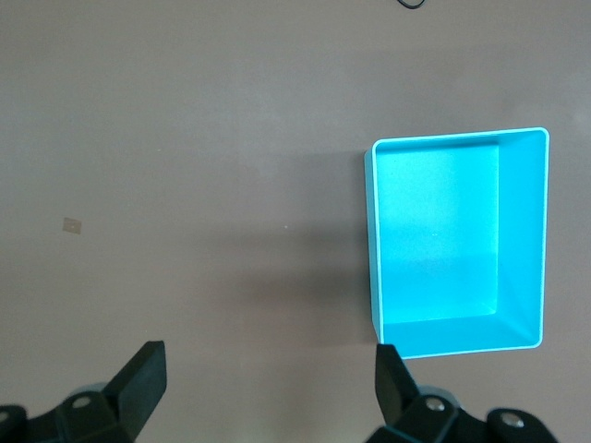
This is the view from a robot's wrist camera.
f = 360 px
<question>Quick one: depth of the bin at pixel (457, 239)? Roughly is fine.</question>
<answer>The bin at pixel (457, 239) sits about 601 millimetres away.</answer>
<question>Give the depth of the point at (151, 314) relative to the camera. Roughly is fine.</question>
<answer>I'd say 614 millimetres.</answer>
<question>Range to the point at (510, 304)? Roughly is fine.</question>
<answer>Around 580 millimetres.</answer>
